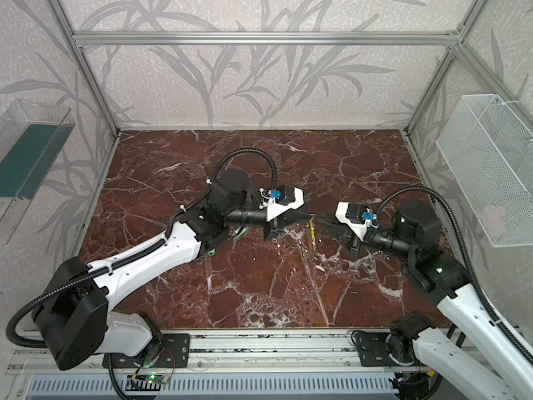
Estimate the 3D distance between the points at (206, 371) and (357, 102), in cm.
99.9
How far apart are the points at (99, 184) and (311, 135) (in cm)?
81.6
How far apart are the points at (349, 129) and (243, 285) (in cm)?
75.3
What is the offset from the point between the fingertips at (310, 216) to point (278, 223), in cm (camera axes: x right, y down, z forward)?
-7.6, 0.2, -5.5
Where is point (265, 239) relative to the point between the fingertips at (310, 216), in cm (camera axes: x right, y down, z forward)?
-10.0, 4.3, -2.3
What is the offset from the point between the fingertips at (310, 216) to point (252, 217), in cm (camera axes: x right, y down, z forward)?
-12.7, -0.6, -4.3
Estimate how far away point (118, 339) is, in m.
0.55
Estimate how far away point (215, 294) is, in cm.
84.1
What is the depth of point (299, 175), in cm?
110.3
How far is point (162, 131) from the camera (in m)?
1.24
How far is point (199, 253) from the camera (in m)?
0.58
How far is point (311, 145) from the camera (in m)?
1.19
